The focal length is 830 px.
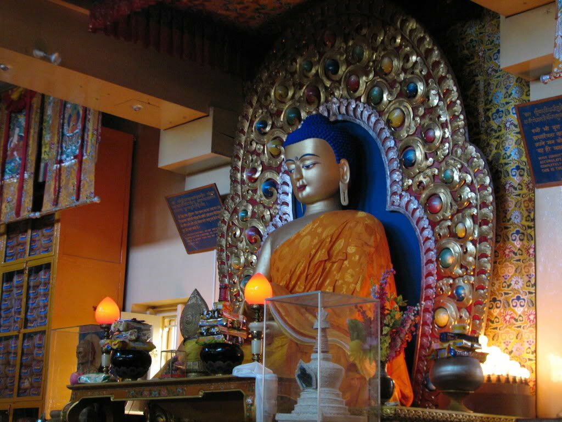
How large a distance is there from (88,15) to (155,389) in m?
2.80

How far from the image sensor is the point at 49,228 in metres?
7.18

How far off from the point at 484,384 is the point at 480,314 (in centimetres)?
37

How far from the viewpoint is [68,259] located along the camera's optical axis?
23.1 feet

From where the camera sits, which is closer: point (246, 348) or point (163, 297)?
point (246, 348)

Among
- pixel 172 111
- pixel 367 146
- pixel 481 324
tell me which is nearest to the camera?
pixel 481 324

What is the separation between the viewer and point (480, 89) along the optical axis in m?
4.85

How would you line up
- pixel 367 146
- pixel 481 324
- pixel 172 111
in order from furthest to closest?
pixel 172 111 → pixel 367 146 → pixel 481 324

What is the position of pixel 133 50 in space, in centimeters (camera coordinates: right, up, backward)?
(-103, 112, -577)

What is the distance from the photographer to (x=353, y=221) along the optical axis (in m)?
4.73

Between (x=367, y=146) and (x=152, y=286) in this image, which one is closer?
(x=367, y=146)

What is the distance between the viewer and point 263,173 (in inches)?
221

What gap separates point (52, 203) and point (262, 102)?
211 cm

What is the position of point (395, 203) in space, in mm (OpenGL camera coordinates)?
(673, 43, -4840)

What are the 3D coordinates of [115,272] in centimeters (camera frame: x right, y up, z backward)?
(-145, -54, -726)

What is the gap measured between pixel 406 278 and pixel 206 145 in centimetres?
207

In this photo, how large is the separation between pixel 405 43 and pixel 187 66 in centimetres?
187

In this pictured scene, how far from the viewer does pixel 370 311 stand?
3434mm

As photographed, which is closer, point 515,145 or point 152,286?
point 515,145

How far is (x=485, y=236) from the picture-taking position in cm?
434

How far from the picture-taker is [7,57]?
17.3ft

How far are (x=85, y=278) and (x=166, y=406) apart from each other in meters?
3.04

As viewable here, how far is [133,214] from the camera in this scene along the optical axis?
7.45 m
